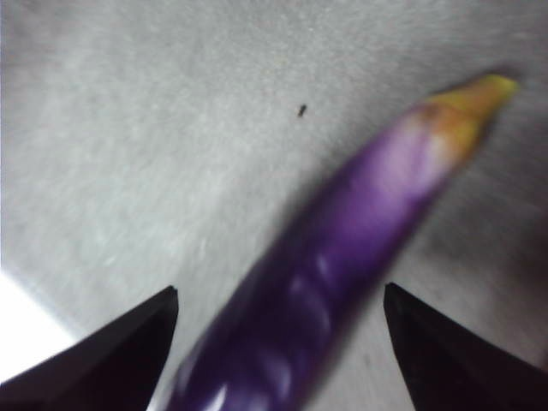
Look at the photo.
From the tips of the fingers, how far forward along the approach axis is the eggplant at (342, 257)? 1.3 cm.
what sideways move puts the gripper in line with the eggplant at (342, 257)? 2.0 cm to the right.
